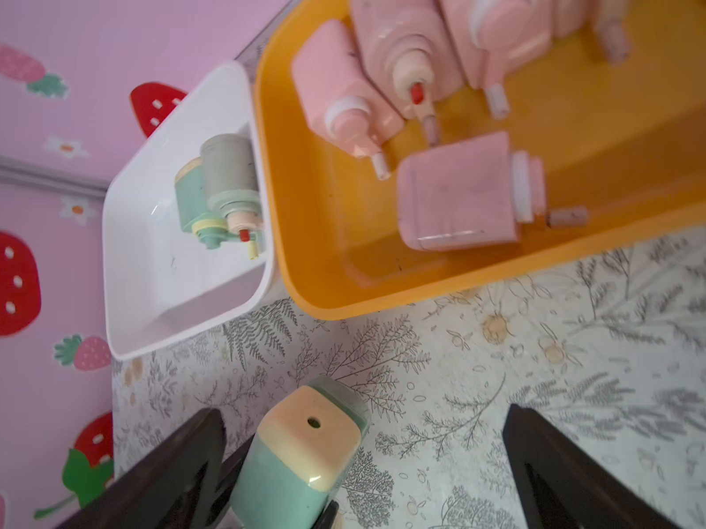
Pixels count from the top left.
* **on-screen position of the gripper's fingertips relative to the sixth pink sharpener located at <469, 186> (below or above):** below
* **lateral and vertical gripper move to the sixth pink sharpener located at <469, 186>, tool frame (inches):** 2.1 to the right and 2.0 up
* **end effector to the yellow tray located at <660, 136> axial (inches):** 5.0
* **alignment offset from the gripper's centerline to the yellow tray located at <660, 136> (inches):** 7.0 to the right and 2.7 up
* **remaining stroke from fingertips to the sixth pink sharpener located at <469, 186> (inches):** 3.7
